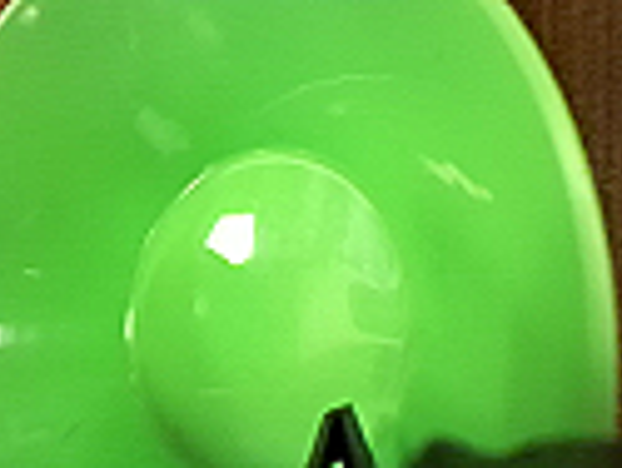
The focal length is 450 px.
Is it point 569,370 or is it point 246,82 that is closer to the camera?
point 569,370

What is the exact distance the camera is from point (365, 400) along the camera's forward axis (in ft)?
0.48

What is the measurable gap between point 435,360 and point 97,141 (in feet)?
0.50

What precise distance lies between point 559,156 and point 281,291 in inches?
4.75

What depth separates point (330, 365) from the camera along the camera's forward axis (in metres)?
0.16

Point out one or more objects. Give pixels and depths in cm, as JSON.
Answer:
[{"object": "lime green bowl", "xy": [271, 286], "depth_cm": 17.7}]

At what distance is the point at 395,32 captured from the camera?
102mm

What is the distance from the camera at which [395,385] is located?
13.9 cm

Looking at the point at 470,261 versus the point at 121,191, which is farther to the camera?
the point at 121,191

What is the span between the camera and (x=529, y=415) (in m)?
0.08

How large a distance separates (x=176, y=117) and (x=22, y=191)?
0.233ft

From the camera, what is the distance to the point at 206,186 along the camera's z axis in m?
0.19

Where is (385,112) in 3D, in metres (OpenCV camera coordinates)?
(0.021, -0.034, 0.123)

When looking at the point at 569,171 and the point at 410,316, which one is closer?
the point at 569,171

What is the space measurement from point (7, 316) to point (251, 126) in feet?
0.42

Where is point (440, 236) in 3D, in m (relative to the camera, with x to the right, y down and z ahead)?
(0.034, 0.001, 0.120)

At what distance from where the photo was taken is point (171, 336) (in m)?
0.20

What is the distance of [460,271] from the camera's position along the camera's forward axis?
4.41 inches
